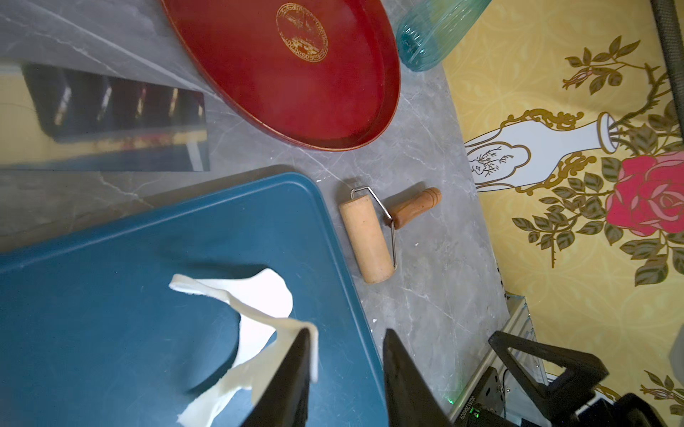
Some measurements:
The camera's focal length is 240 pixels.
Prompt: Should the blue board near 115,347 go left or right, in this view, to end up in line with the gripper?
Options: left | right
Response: right

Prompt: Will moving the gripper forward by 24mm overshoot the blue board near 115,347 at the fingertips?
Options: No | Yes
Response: No

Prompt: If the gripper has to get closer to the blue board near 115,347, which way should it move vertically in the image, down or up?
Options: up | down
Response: down

